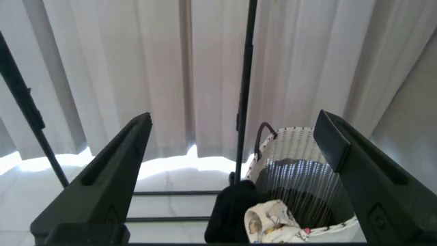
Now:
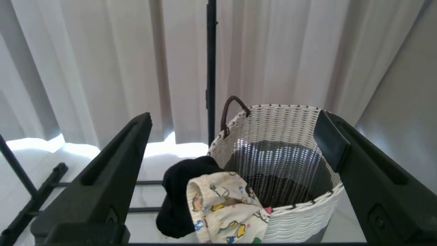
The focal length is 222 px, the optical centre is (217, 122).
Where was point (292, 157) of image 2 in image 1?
[312, 173]
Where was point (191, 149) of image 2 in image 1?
[213, 162]
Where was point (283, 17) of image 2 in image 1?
[302, 42]
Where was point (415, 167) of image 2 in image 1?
[424, 180]
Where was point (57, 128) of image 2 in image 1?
[84, 142]
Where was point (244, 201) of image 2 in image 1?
[288, 224]
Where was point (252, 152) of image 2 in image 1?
[276, 169]
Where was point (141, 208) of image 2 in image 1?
[172, 218]
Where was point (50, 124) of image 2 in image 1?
[79, 138]
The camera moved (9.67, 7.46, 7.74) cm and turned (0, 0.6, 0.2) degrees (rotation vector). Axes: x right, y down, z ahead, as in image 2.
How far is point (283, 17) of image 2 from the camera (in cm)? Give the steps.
Match in image 1: (302, 42)
Lens distortion: small
Without the rotation = (302, 42) rotated by (0, -0.6, -0.2) degrees = (299, 42)
Shift in y = 42 − 17 = 25 px
Pixels from centre = 42 − 122 = -80 px
Depth = (focal length × move down − pixels from centre × move ahead) / shift = (222 × 7.46 − (-80) × 7.74) / 25 = (1656.12 − (-619.2)) / 25 = 2275.32 / 25 = 91.0 cm
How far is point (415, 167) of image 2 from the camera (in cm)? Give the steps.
Match in image 1: (424, 180)
Lens distortion: too large to triangulate
Depth by eye ≈ 94.7 cm
